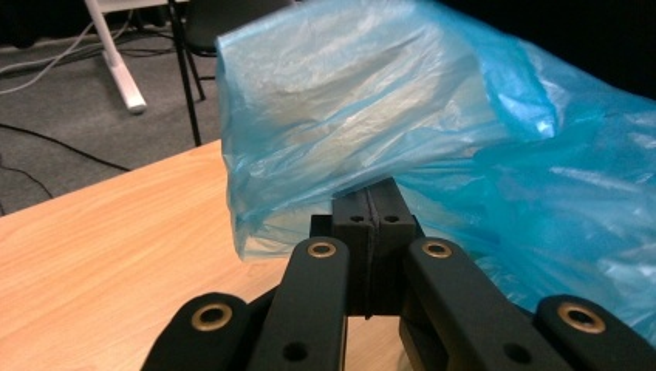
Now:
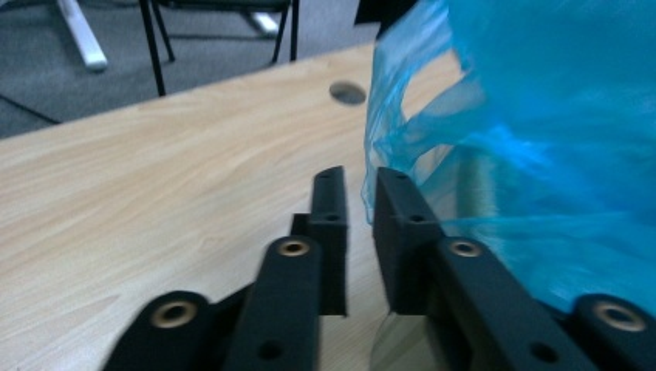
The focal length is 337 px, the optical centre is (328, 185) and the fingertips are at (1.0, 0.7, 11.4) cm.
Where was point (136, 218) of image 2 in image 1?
[194, 249]
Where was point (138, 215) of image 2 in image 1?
[195, 247]
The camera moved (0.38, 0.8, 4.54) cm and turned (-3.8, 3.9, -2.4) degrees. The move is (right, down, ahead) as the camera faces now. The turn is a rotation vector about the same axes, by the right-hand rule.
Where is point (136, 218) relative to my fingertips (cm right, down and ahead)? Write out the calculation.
Same point in image 1: (194, 249)
Lens distortion: small
With the camera's turn undone = (194, 249) rotated by (3.8, -3.9, 2.4) degrees = (166, 221)
Parallax in x = 166 - 136 = 30 px
Pixels from centre = 166 - 328 = -162 px
Depth = (focal length * move right - pixels from centre * move ahead) / parallax = (337 * 0.38 - (-162) * 4.54) / 30 = (128.06 - (-735.48)) / 30 = 863.54 / 30 = 28.8 cm
Right of the camera = (x - centre x) * depth / focal length = (136 - 328) * 28.8 / 337 = -16.4 cm
Down from the camera = (y - centre y) * depth / focal length = (218 - 185) * 28.8 / 337 = 2.8 cm
From the fingertips = (right, down, depth) - fingertips = (-16.4, 2.8, 28.8) - (1.0, 0.7, 11.4) = (-17.4, 2.1, 17.4) cm
If I closed now, would that point be between the fingertips? no
